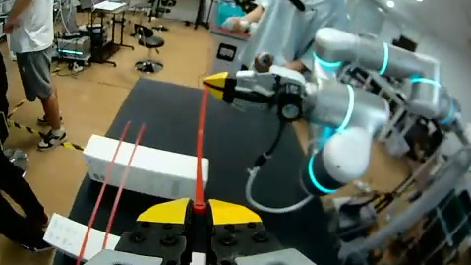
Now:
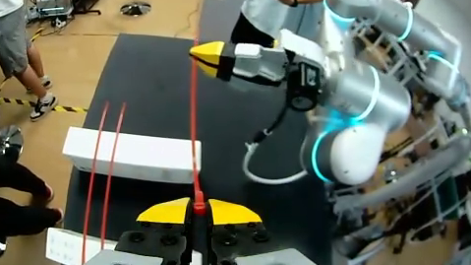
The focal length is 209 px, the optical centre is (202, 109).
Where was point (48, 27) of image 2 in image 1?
[65, 68]
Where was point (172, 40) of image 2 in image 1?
[185, 88]
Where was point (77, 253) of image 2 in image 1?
[77, 240]
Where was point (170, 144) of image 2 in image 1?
[181, 158]
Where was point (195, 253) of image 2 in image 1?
[195, 254]
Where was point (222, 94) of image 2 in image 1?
[228, 133]
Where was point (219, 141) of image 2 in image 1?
[224, 170]
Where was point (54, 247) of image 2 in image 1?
[56, 232]
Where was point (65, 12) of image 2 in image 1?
[83, 58]
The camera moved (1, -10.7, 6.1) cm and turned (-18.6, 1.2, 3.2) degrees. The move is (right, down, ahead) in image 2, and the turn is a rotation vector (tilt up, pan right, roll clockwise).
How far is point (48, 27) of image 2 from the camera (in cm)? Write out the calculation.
Match in image 1: (65, 68)
Lens distortion: too large to triangulate
Depth by eye ≈ 182.0 cm
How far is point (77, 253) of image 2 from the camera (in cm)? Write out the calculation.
Match in image 1: (77, 240)
Lens distortion: too large to triangulate
Depth by eye ≈ 24.2 cm
